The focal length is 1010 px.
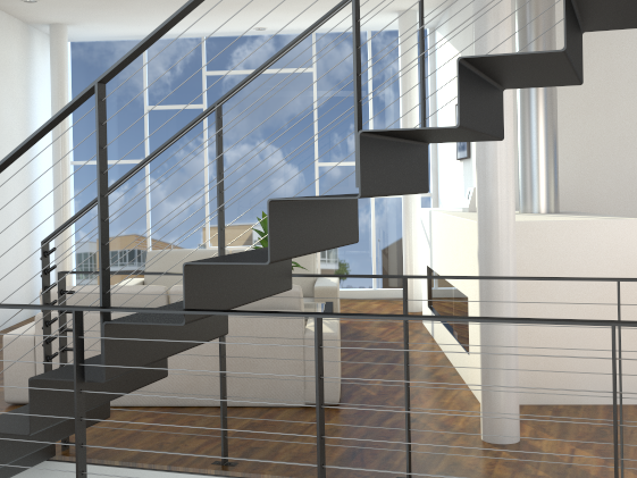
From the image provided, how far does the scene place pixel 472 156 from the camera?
22.8ft

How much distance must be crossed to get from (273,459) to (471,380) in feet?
5.04

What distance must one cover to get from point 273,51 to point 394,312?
269 centimetres

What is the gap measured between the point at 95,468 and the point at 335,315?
5.71 feet

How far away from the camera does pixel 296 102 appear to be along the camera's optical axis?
913 centimetres

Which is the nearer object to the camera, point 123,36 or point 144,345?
point 144,345

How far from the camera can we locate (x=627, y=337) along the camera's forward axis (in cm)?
475

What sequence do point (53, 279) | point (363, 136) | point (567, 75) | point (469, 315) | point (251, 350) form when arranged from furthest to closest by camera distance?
point (53, 279) → point (469, 315) → point (251, 350) → point (567, 75) → point (363, 136)

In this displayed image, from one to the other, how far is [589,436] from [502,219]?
37.4 inches

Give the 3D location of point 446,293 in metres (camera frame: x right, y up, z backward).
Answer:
(0.76, -0.32, -6.15)

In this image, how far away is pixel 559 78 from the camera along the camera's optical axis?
3.02 m

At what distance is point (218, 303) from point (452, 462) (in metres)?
1.34

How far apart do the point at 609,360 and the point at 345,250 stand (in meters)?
4.59

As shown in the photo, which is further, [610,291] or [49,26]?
[49,26]

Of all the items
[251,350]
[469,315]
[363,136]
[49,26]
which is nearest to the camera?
[363,136]

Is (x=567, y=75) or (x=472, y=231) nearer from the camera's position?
(x=567, y=75)

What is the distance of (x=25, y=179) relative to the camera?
26.1 ft

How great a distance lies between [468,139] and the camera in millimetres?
3122

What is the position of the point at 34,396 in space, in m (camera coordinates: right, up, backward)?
(-0.82, -0.46, -2.86)

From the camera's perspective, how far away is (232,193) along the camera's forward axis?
9168 millimetres

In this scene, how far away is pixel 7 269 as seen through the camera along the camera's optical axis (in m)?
7.47

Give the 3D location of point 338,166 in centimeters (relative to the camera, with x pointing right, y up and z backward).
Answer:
(18, 66, -915)

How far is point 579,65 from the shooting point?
119 inches
